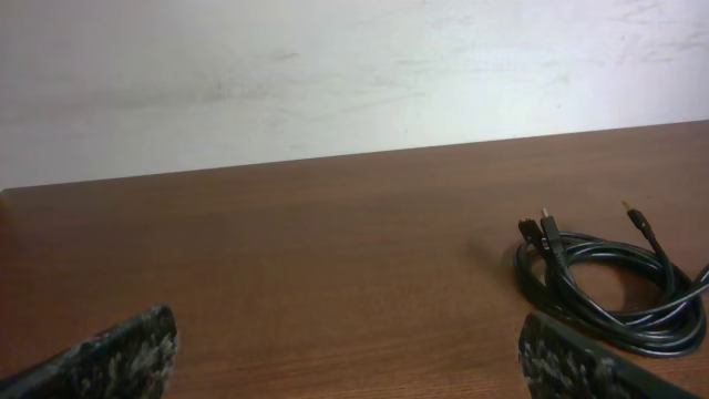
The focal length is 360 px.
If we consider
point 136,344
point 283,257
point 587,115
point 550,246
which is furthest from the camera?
point 587,115

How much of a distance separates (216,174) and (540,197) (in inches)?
19.20

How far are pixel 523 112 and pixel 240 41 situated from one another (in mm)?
474

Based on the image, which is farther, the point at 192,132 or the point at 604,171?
the point at 192,132

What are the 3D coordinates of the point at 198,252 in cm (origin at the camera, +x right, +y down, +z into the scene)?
(-17.9, 5.9, 41.0)

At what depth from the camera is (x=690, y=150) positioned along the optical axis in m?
0.550

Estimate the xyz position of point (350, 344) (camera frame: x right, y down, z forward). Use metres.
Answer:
(-0.004, 0.116, 0.289)

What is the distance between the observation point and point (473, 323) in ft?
0.981

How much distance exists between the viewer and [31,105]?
0.548m

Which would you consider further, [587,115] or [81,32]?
[587,115]

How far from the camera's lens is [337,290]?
342 mm

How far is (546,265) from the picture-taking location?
318mm

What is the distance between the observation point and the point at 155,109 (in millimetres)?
565

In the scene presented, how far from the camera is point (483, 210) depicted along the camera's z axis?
44.6 cm

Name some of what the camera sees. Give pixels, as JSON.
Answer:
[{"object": "cables", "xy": [636, 326]}]

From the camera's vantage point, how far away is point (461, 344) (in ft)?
0.924

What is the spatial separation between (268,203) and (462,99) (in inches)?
14.10

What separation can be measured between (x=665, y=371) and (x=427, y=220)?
0.246 meters
